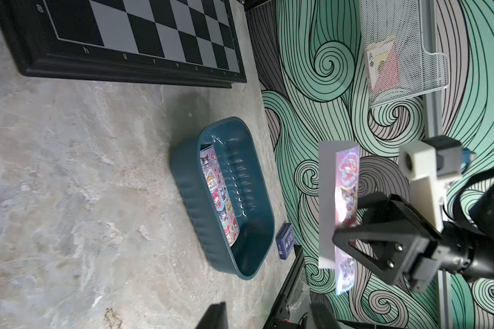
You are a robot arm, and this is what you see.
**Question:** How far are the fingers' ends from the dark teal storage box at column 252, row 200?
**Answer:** It's 0.387 meters.

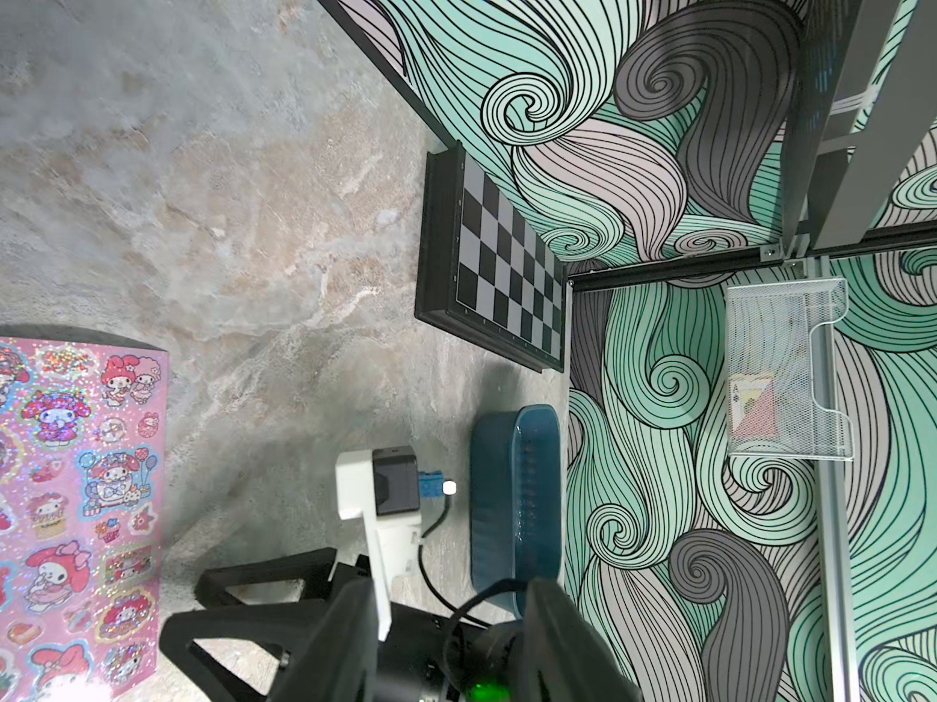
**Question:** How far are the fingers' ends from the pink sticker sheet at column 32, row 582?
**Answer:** It's 0.225 meters.

